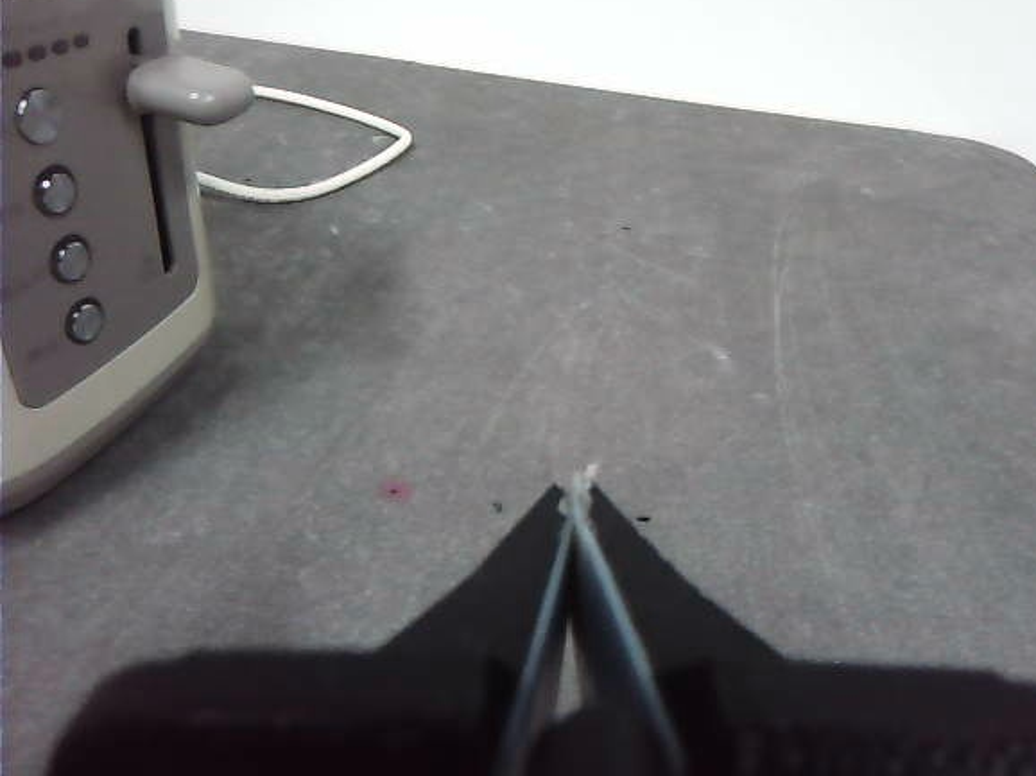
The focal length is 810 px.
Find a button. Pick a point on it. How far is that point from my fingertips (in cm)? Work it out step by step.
Where the fingertips would meet: pixel (587, 499), depth ≈ 13.4 cm
Button: pixel (38, 112), depth ≈ 20.5 cm
Forward = object depth - fingertip depth = 20.5 - 13.4 = 7.1 cm
Right of the fingertips ≈ -13.9 cm
Down from the fingertips ≈ -8.5 cm
Straight-line distance = √(forward² + right² + down²) = √(7.1² + (-13.9)² + (-8.5)²) = 17.8 cm
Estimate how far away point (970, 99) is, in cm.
73.0
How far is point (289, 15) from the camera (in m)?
0.696
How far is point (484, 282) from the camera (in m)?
0.414
